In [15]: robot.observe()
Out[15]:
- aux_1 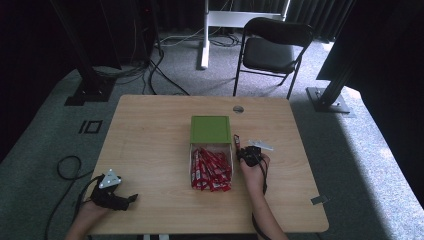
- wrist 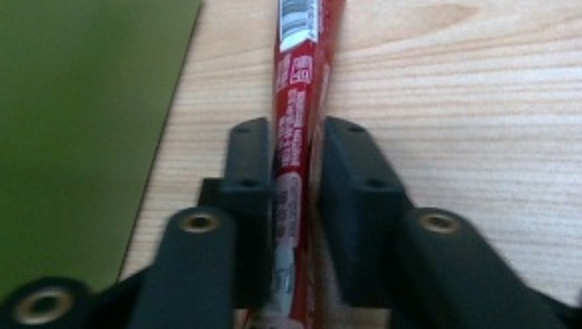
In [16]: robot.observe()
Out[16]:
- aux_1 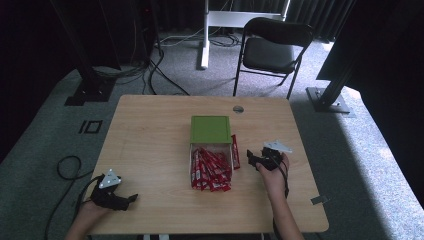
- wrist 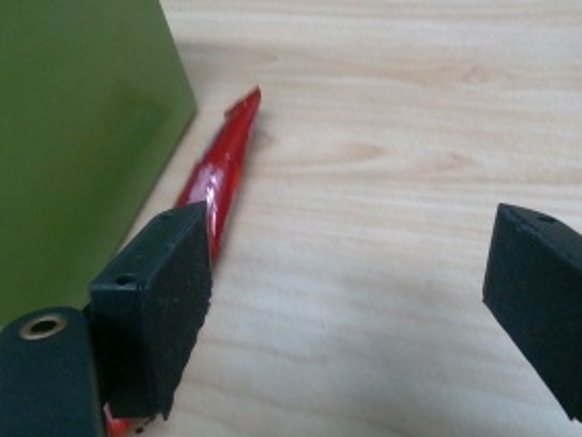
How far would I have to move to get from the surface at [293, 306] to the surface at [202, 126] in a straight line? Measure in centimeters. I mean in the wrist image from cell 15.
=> Roughly 7.3 cm
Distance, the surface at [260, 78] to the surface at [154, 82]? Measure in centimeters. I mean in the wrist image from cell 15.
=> Roughly 3.4 cm
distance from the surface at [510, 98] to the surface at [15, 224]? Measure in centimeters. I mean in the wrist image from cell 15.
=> Roughly 12.3 cm
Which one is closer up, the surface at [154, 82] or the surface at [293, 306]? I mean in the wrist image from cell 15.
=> The surface at [293, 306]
